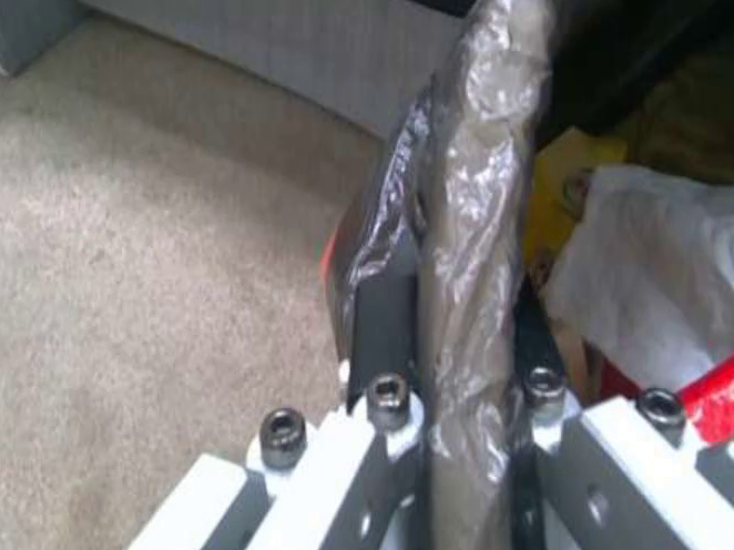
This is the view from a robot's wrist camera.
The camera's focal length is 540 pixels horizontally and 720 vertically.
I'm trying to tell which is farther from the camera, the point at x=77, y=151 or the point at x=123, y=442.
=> It would be the point at x=77, y=151.
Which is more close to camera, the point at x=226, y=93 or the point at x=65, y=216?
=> The point at x=65, y=216 sits closer.
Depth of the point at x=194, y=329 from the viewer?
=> Depth: 20.8 inches.
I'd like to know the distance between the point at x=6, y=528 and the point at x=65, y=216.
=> roughly 9.9 inches
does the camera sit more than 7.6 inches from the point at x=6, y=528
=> yes
